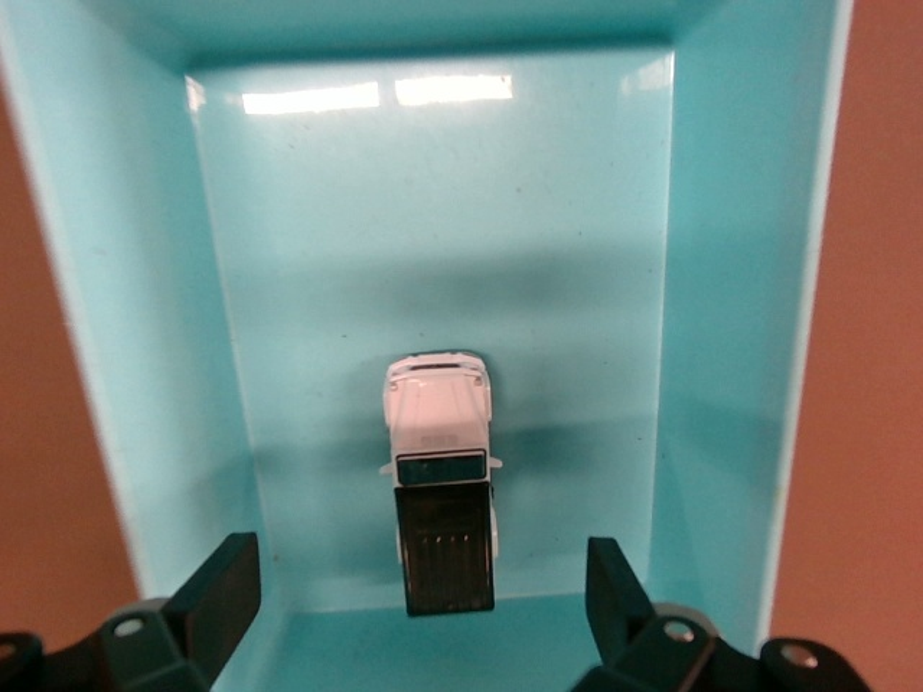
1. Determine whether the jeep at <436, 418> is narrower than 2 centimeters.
no
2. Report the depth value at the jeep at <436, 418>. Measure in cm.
approx. 25.6 centimeters
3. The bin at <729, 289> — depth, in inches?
approx. 8.8 inches
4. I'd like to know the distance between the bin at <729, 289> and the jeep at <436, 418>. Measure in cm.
approx. 13.6 centimeters
